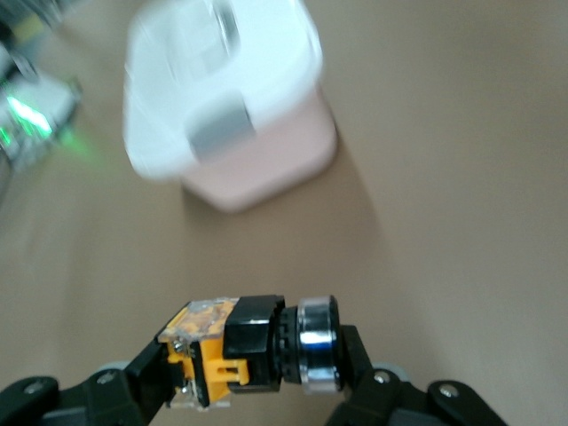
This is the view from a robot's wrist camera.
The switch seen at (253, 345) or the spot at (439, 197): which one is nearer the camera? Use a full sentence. Out of the switch seen at (253, 345) and the spot at (439, 197), closest to the camera is the switch seen at (253, 345).
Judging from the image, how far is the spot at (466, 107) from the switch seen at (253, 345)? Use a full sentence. The distance separating the spot at (466, 107) and the switch seen at (253, 345) is roughly 0.388 metres.
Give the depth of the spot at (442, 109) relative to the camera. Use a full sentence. The estimated depth of the spot at (442, 109) from the camera is 0.405 metres.
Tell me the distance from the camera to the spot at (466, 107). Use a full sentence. The spot at (466, 107) sits 0.393 metres from the camera.
